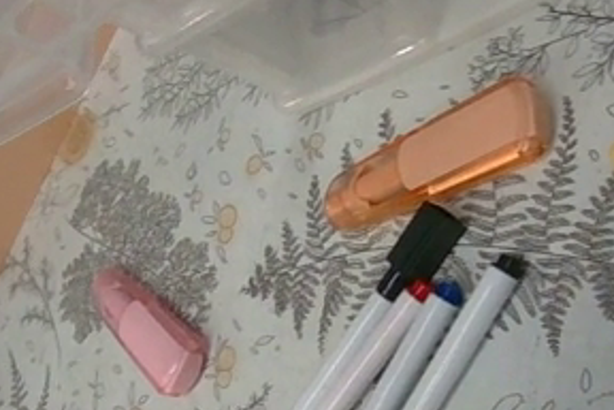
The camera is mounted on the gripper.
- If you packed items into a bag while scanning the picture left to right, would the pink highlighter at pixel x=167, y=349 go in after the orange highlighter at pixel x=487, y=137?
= no
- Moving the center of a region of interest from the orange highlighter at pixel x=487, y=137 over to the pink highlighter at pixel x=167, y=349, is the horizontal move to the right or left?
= left
